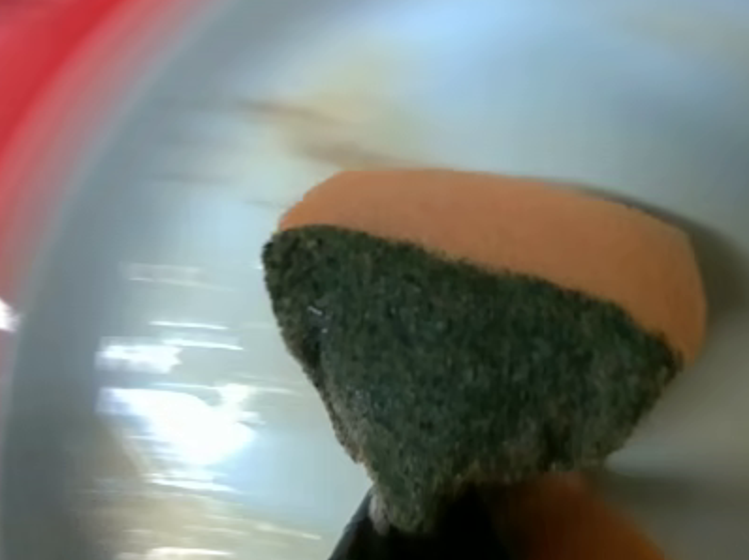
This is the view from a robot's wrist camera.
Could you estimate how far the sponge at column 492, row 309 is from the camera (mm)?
81 mm or so.
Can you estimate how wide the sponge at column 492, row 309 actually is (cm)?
Just about 6.1 cm.
